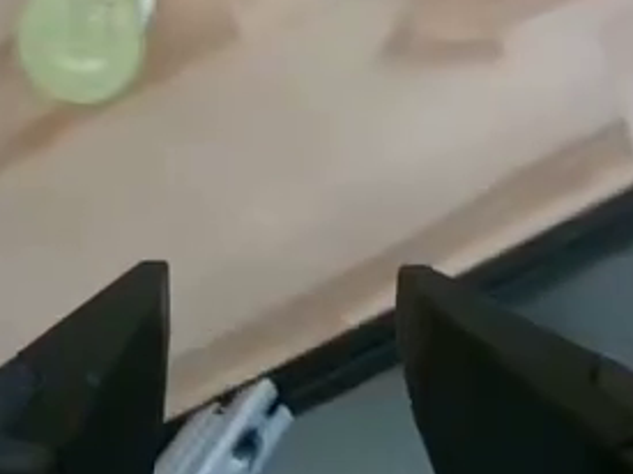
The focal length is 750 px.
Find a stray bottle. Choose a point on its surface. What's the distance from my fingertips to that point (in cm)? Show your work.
Where the fingertips would meet: pixel (287, 293), depth ≈ 11.0 cm
Stray bottle: pixel (84, 21), depth ≈ 19.0 cm
Ahead = object depth - fingertip depth = 19.0 - 11.0 = 8.0 cm
Right of the fingertips ≈ -4.4 cm
Down from the fingertips ≈ -5.5 cm
Distance = sqrt(ahead^2 + right^2 + down^2) = sqrt(8.0^2 + (-4.4)^2 + (-5.5)^2) = 10.7 cm
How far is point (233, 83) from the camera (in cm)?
19.9
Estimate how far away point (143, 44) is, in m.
0.193
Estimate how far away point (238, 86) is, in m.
0.200
